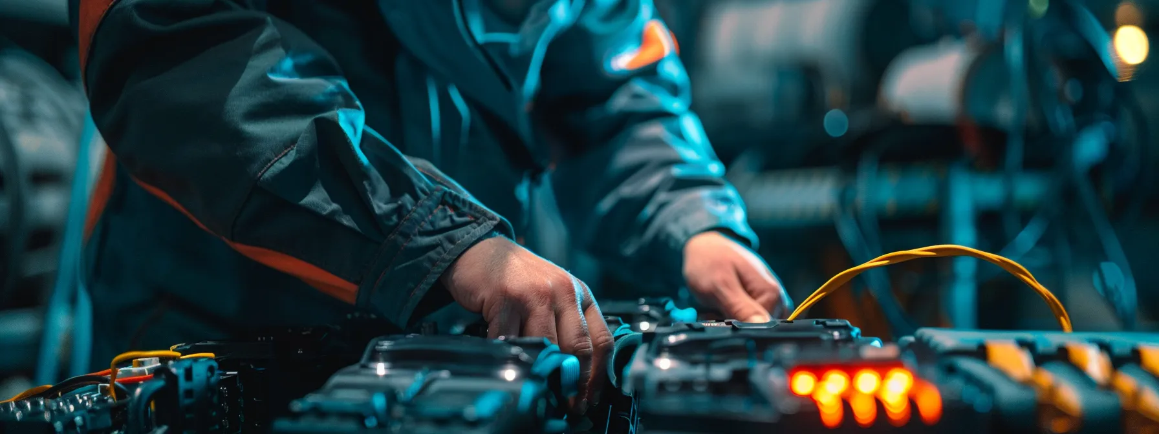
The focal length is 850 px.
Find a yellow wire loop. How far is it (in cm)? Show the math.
Position in the image: (939, 254)
Opposite edges: (809, 295), (1057, 298)
Size in the image = √((1057 − 809)² + (298 − 295)²) = 248 px
True size ≈ 18.6 cm
Depth = focal length × true size ÷ size in the image = 850 × 18.6 ÷ 248 = 63.8 cm
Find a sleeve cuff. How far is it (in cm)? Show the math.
Position in the image: (424, 251)
Opposite edges: (361, 307), (475, 203)
Size in the image = √((475 − 361)² + (307 − 203)²) = 154 px
True size ≈ 11.3 cm
Depth = focal length × true size ÷ size in the image = 850 × 11.3 ÷ 154 = 62.4 cm
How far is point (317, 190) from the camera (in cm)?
62.4
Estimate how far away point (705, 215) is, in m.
0.909
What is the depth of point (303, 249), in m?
0.631
